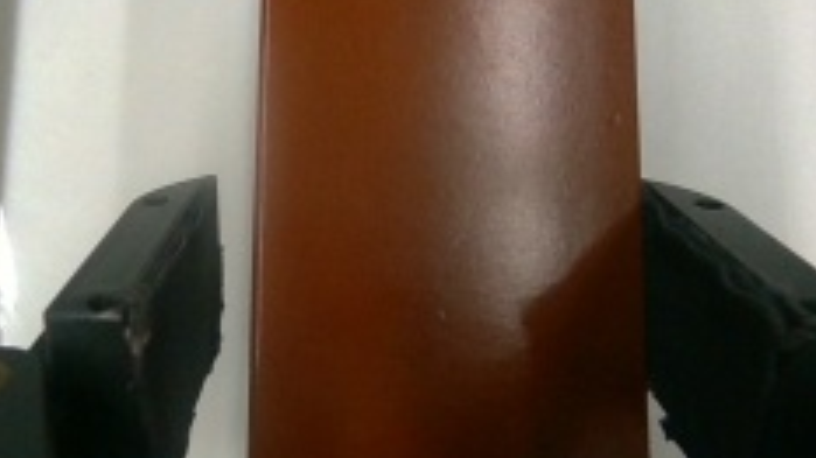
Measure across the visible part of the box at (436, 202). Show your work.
Physical size ≈ 4.1 cm
Edges: (260, 202), (639, 202)
Apparent size = 639 − 260 = 379 px
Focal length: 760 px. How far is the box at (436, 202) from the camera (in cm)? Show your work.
Depth = focal length × physical size / apparent size = 760 × 4.1 / 379 = 8.2 cm
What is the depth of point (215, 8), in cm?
14.5
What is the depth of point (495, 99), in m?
0.083
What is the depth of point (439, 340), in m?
0.080
